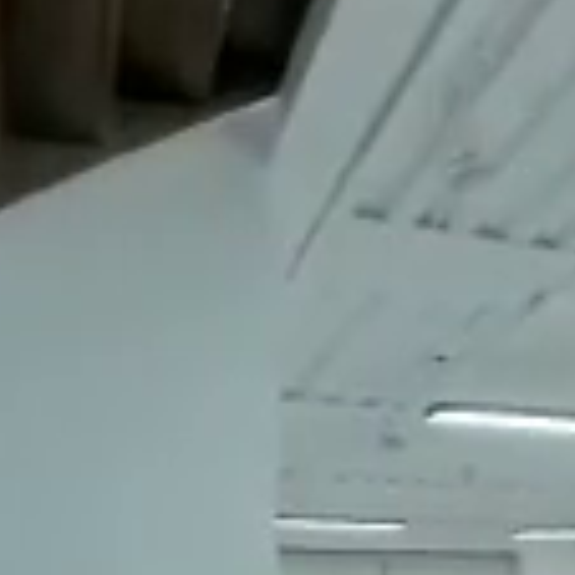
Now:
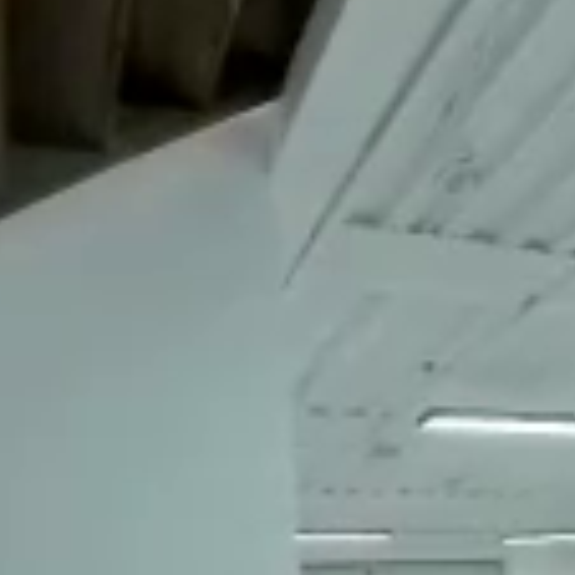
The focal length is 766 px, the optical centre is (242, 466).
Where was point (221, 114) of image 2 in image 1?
[218, 109]
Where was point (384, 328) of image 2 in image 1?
[393, 320]
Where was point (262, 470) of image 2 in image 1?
[245, 462]
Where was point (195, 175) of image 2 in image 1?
[192, 168]
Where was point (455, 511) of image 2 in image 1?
[465, 503]
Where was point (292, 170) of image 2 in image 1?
[289, 164]
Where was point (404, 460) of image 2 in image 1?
[412, 452]
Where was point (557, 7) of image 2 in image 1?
[558, 6]
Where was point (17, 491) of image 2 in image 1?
[4, 475]
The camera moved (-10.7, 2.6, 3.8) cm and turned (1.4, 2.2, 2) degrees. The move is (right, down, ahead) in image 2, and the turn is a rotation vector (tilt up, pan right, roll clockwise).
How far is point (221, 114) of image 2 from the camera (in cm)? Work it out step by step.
Match in image 1: (218, 109)
Lens distortion: too large to triangulate
Depth by eye ≈ 175.7 cm
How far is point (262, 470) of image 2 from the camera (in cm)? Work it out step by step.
Match in image 1: (245, 462)
Lens distortion: small
With the camera's turn undone = (245, 462) rotated by (-1.4, -2.2, -2) degrees = (216, 481)
Disparity in x = 216 - 262 = -46 px
Pixels from centre = 216 - 242 = -26 px
Depth = (focal length · move right - pixels from centre · move ahead) / disparity = (766 · (-10.7) - (-26) · 3.8) / (-46) = (-8196.2 - (-98.8)) / (-46) = -8097.4 / (-46) = 176.0 cm
